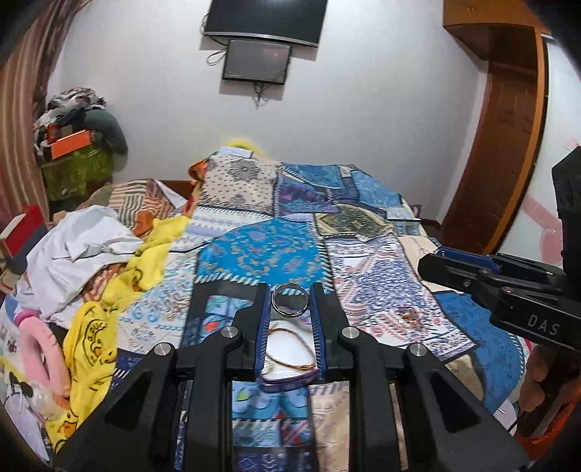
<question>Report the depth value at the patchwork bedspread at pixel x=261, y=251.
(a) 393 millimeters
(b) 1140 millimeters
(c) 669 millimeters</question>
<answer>a</answer>
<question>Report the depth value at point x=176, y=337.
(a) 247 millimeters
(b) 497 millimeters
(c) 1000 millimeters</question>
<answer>a</answer>
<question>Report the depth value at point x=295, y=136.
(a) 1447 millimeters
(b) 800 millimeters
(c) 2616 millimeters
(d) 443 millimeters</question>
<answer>a</answer>
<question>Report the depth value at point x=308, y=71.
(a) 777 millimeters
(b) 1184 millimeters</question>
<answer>b</answer>
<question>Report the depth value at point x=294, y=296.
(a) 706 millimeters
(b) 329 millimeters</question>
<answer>b</answer>
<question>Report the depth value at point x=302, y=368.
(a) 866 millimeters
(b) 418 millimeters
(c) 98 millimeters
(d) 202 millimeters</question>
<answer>d</answer>
